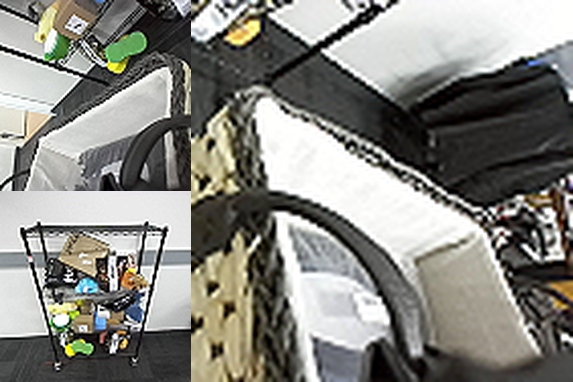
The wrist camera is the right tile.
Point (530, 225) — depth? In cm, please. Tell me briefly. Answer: In this image, the depth of point (530, 225) is roughly 179.4 centimeters.
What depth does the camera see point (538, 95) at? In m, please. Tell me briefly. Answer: From the viewpoint of this photo, point (538, 95) is 1.572 meters away.
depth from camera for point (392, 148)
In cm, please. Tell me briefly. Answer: Seen from the camera, point (392, 148) lies at a depth of 216.2 centimeters.
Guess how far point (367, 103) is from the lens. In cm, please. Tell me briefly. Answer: In this image, the depth of point (367, 103) is roughly 203.5 centimeters.
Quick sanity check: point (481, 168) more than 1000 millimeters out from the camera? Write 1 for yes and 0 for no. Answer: 1
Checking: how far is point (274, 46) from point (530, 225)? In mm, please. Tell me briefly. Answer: A string stretched from point (274, 46) to point (530, 225) would measure 1386 millimeters.
